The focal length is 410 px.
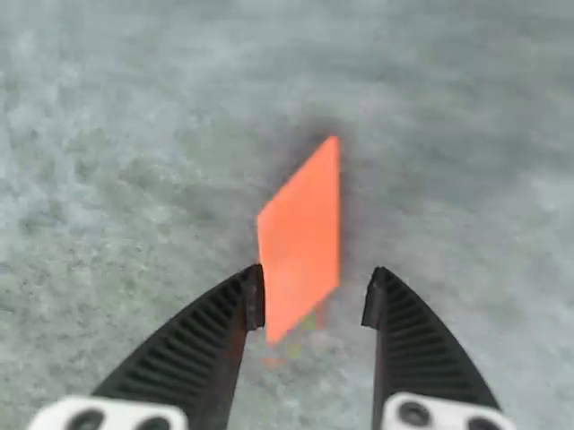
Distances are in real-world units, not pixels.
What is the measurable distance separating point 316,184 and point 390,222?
3.1 centimetres

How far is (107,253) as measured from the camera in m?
0.141

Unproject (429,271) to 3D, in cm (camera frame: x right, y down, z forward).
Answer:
(5.5, 2.3, 15.2)

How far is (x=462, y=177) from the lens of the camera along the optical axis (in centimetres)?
14.0

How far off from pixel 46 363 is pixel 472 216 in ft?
0.547

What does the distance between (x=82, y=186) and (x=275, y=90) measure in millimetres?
70

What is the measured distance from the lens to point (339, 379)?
6.56 inches

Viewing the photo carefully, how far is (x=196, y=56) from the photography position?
0.121 metres

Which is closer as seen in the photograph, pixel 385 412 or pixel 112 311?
pixel 385 412

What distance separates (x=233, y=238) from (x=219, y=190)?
0.018 meters

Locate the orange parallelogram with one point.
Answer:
(300, 223)

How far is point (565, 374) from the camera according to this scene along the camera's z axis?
0.174 metres

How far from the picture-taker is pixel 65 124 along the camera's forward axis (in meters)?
0.125

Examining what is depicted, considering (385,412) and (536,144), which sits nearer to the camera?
(385,412)

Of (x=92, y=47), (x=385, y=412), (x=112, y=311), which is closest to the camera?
(x=385, y=412)

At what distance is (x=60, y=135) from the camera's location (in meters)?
0.126

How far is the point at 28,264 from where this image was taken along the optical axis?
0.462 ft

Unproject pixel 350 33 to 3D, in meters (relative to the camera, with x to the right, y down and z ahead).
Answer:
(0.020, -0.053, 0.122)
